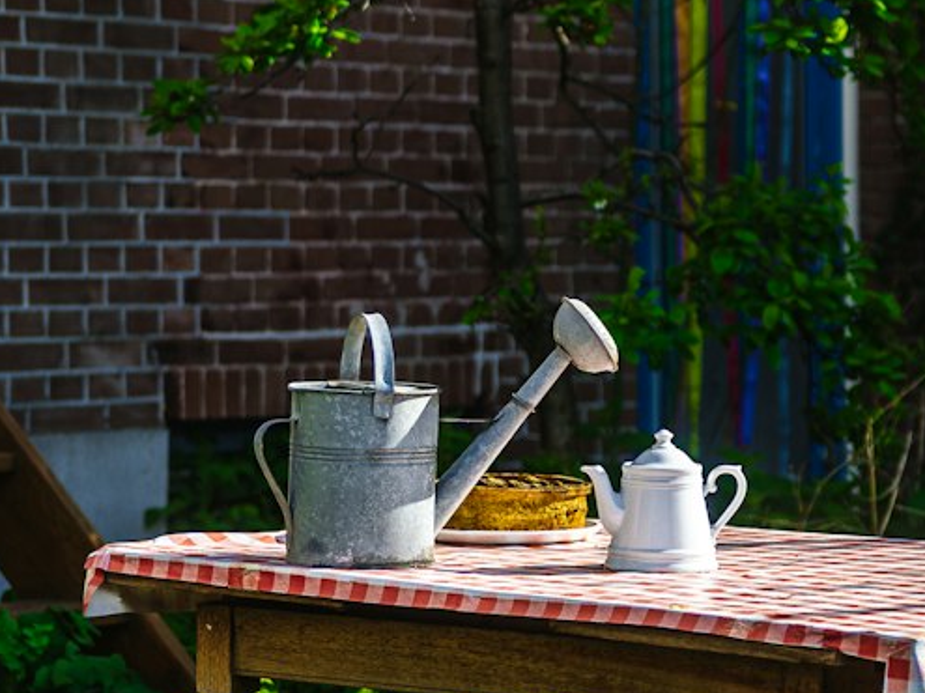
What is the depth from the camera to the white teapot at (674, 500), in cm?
466.0
